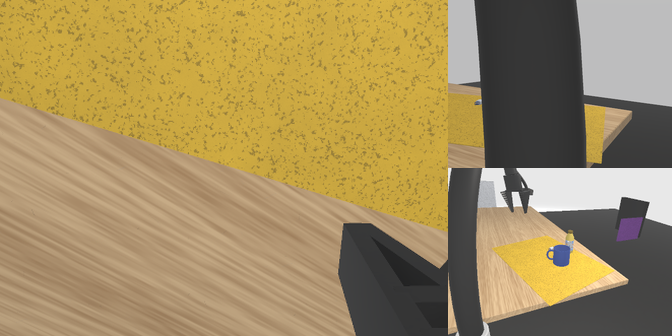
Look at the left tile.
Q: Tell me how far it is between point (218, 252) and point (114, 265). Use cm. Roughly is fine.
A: About 9cm apart.
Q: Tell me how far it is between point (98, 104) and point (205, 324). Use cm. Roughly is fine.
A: About 22cm apart.
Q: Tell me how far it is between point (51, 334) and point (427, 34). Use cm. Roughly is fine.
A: About 40cm apart.
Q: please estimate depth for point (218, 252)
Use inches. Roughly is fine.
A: 16in or so.
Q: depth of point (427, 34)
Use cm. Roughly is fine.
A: I'd say 36cm.
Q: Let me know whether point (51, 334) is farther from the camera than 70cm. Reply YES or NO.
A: NO
